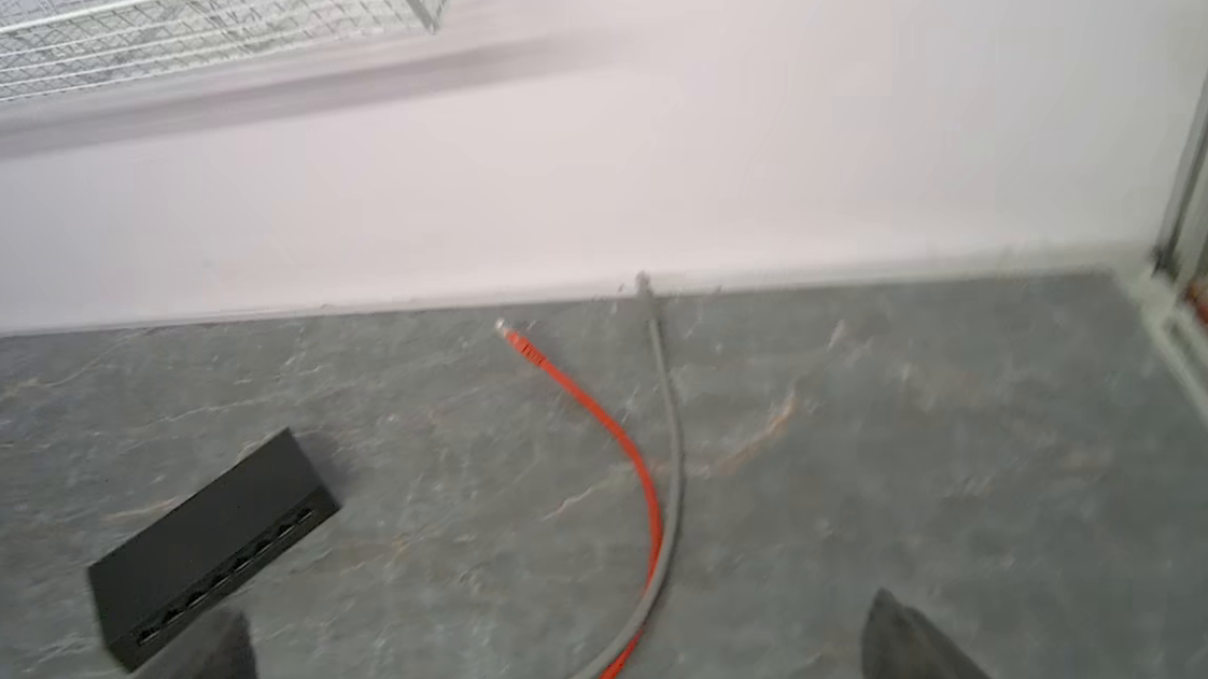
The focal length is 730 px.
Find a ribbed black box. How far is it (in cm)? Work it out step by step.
Position in the image: (263, 504)
Endpoints: (175, 508), (236, 589)
Size in the image = sqrt((236 - 175)^2 + (589 - 508)^2) = 101 px
Real size: about 6.7 cm
Distance from the camera = focal length * real size / size in the image = 730 * 6.7 / 101 = 48.4 cm
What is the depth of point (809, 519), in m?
0.402
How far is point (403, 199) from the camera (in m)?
0.595
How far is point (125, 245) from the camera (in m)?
0.674
